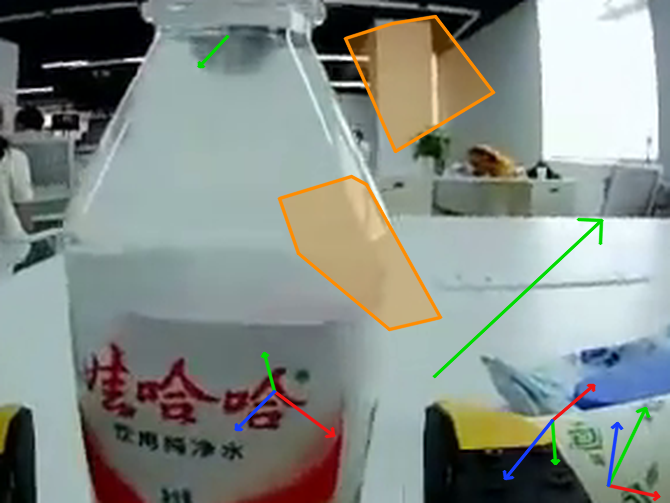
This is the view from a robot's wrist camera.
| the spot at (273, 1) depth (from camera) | 78 millimetres. |
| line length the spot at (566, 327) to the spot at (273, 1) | 395 millimetres. |
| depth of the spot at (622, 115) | 3395 millimetres. |
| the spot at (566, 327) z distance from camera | 392 millimetres. |
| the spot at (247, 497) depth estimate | 74 millimetres. |
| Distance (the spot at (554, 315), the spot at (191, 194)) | 426 millimetres. |
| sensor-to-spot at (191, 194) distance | 74 millimetres. |
